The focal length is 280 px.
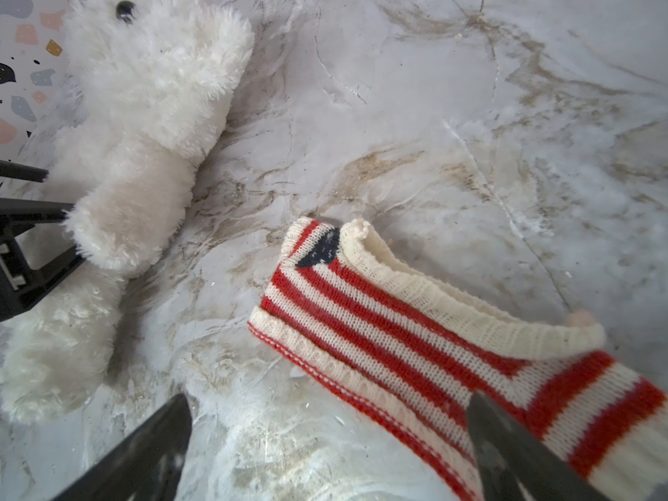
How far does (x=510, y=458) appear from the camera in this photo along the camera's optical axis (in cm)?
7.4

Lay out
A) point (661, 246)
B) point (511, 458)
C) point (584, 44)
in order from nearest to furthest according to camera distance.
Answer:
point (511, 458) < point (661, 246) < point (584, 44)

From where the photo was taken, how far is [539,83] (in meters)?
0.173

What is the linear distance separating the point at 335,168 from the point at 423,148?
6.3 centimetres

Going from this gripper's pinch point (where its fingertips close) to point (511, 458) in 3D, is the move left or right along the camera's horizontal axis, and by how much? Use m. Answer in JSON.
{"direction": "right", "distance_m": 0.049}

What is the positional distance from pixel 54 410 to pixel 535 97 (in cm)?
36.7

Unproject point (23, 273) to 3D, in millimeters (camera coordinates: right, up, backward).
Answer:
(-189, -13, -168)

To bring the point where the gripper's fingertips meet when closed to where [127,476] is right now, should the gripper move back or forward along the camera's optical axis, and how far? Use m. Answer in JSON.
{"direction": "back", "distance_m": 0.030}

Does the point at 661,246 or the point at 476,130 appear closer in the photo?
the point at 661,246

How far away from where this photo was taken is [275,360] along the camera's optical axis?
18.8 centimetres

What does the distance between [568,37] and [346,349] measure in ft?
0.731

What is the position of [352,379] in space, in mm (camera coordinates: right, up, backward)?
(10, -65, -152)

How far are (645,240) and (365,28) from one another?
0.236 metres

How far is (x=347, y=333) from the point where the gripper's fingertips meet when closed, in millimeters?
72

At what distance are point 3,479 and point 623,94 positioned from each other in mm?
544

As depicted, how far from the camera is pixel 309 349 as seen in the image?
0.543 ft

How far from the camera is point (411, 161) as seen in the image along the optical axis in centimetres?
19.0

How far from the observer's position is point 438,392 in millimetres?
142

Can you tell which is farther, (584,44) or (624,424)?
(584,44)

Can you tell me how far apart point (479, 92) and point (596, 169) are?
8.0 centimetres

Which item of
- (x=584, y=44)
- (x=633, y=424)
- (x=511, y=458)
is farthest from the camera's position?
(x=584, y=44)

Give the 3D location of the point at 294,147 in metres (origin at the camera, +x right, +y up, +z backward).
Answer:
(-0.033, 0.080, -0.232)

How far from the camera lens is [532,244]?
15.1 centimetres

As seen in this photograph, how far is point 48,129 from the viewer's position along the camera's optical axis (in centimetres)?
43.8

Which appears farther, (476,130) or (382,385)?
(476,130)

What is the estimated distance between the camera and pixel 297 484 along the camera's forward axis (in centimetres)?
16.2

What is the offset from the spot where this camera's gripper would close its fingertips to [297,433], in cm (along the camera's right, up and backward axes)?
(-1.9, -5.3, -7.5)
